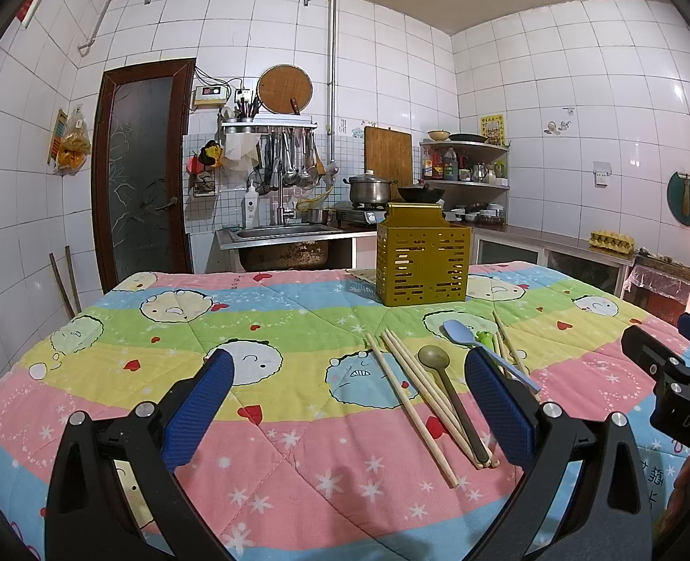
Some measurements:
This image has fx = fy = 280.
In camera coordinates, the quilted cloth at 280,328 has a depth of 37 centimeters.
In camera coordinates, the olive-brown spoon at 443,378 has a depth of 26 centimeters.
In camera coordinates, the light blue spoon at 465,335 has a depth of 33 centimeters.
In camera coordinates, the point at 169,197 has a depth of 136 centimeters.
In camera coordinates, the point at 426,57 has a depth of 185 centimeters.
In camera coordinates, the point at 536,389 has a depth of 21 centimeters.
